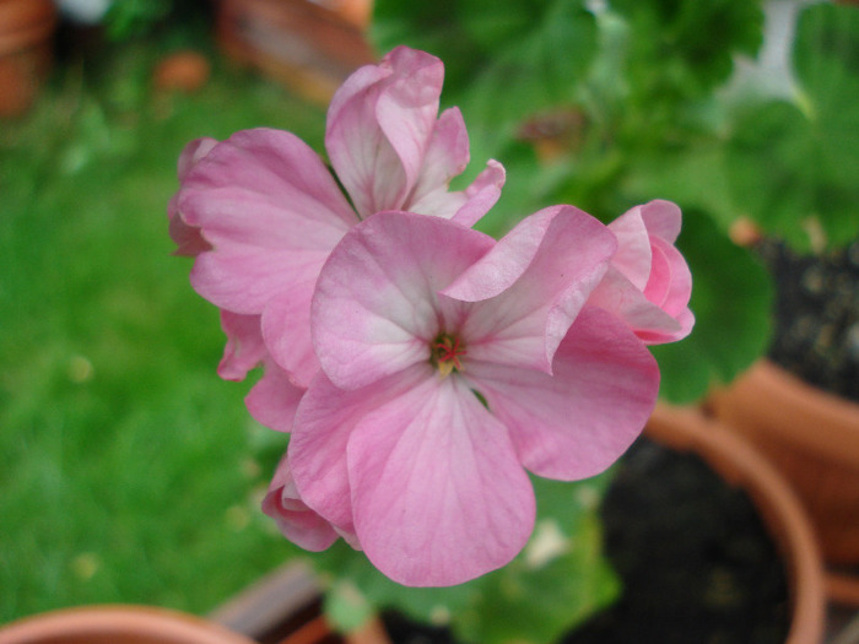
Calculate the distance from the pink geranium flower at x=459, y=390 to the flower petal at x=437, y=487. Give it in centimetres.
Around 1.4 centimetres.
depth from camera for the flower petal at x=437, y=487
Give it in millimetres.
Around 140 millimetres.
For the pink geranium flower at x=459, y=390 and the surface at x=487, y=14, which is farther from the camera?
The surface at x=487, y=14.
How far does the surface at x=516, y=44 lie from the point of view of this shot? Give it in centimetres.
Around 21.2 centimetres.
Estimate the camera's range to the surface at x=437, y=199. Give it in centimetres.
Around 14.7 centimetres.
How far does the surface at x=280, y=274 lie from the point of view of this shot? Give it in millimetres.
Around 144 millimetres.
